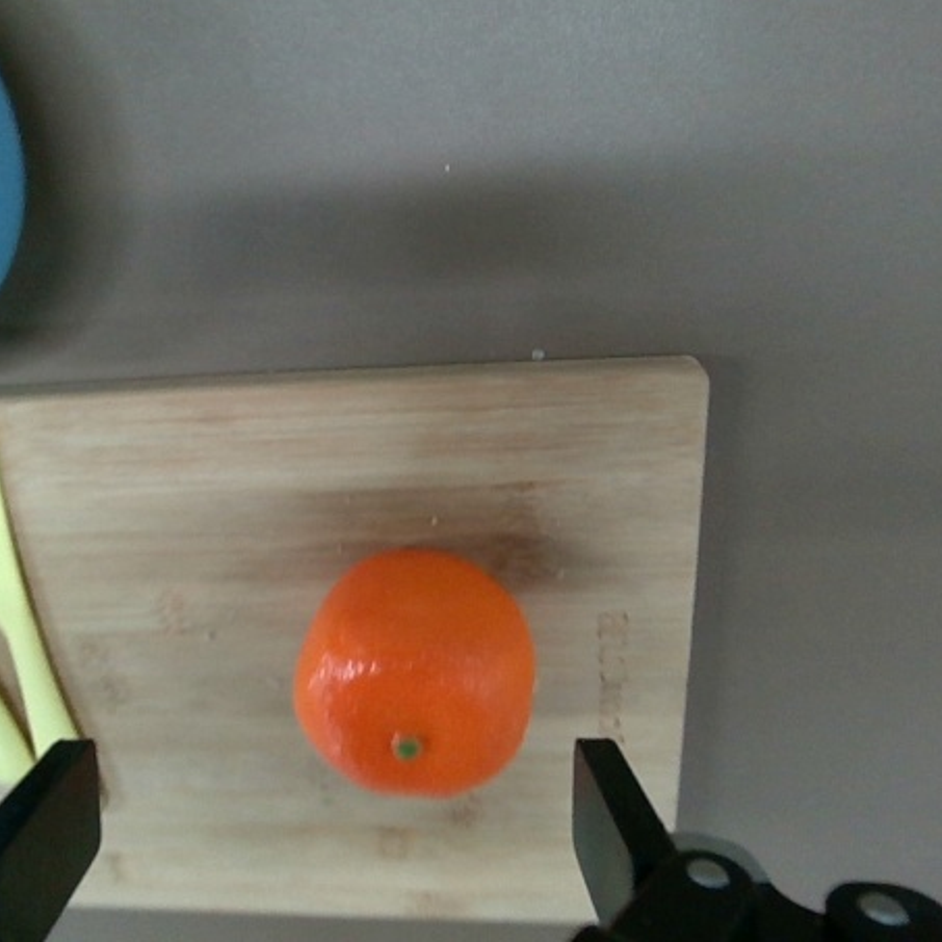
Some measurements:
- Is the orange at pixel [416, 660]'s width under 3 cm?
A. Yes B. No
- B.
